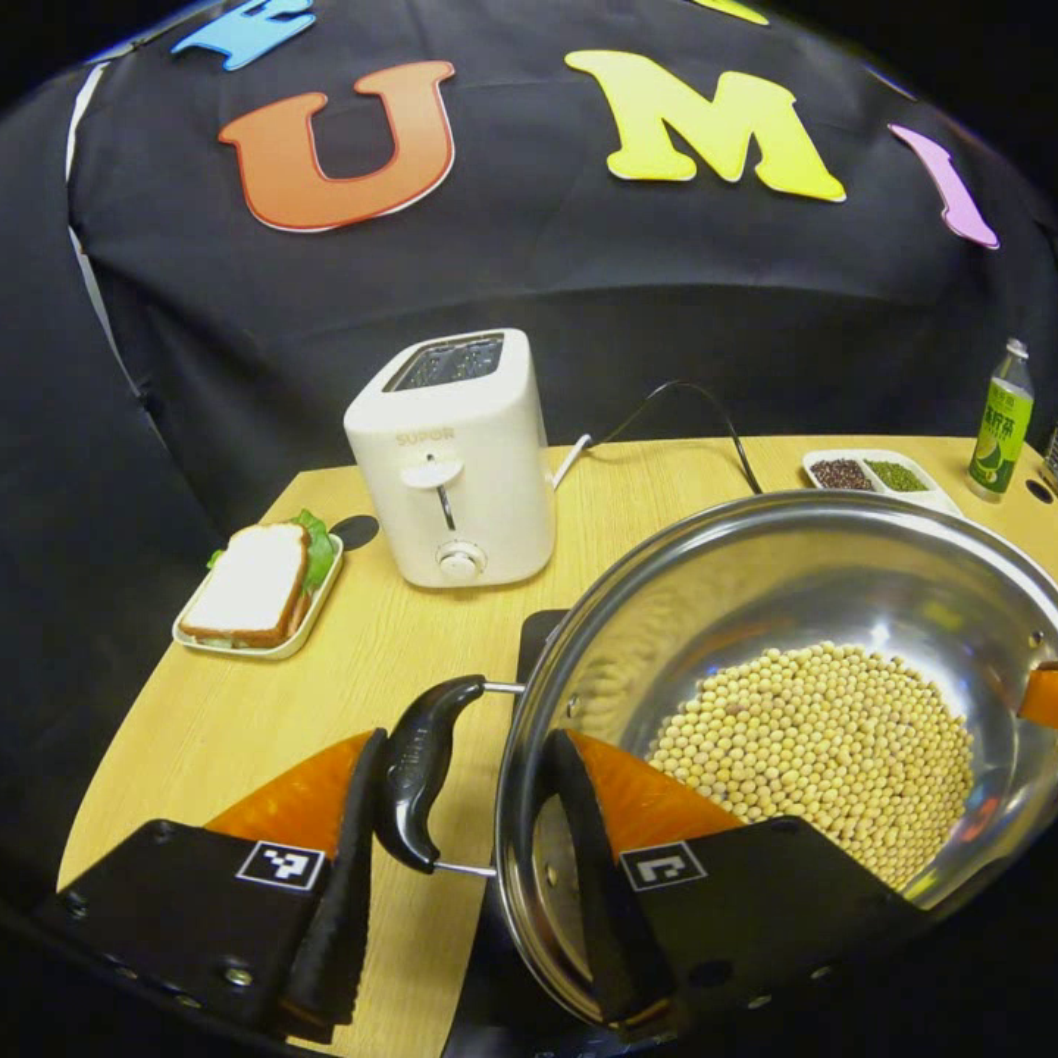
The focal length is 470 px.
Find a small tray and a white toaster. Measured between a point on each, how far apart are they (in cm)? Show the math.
Small tray: pixel (316, 600), depth ~ 32.6 cm
White toaster: pixel (447, 435), depth ~ 25.9 cm
Gap in the image plane ~ 15.6 cm
Depth gap = 32.6 - 25.9 = 6.7 cm
Straight-line distance = sqrt(gap in the image plane**2 + depth gap**2) = sqrt(15.6**2 + 6.7**2) = 17.0 cm
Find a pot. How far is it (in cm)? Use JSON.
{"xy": [786, 570], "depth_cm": 18.7}
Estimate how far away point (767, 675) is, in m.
0.184
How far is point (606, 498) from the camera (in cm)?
41.1
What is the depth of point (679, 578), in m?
0.178
